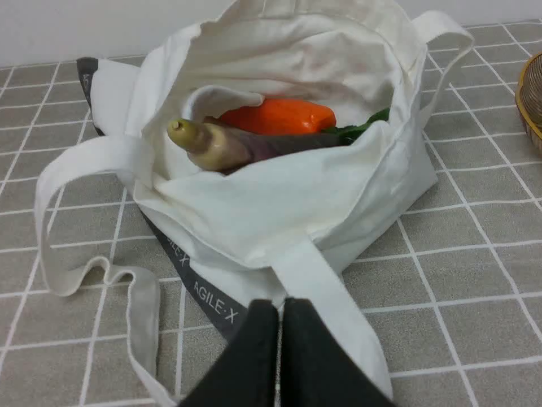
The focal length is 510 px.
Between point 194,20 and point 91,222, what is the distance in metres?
0.261

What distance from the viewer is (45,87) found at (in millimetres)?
510

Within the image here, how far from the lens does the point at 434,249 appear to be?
12.81 inches

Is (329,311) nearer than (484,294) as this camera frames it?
Yes

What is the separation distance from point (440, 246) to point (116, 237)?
215mm

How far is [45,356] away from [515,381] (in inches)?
9.81

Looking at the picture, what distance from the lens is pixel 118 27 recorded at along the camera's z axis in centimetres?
52.2

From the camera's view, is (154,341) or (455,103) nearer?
(154,341)

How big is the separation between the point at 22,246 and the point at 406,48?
0.289 meters

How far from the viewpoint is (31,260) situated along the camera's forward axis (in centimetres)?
33.7

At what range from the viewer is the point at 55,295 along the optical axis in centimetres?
31.5

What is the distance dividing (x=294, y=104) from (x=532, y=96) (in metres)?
0.187

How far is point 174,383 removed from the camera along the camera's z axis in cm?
26.7

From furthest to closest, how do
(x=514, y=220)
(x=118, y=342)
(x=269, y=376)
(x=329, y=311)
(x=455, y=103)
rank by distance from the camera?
1. (x=455, y=103)
2. (x=514, y=220)
3. (x=118, y=342)
4. (x=329, y=311)
5. (x=269, y=376)

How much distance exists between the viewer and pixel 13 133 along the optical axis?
0.451 m

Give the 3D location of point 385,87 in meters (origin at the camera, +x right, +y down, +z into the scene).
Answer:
(0.083, -0.084, 0.371)

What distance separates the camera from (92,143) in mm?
272

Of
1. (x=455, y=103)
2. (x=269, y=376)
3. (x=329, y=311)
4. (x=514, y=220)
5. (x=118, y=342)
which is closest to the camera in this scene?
(x=269, y=376)

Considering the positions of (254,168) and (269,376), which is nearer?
(269,376)

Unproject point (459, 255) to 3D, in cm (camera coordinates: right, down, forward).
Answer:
(11.8, 3.2, 32.1)

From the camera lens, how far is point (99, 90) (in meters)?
0.390

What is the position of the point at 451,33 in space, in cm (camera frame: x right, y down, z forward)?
(11.2, -10.6, 32.0)
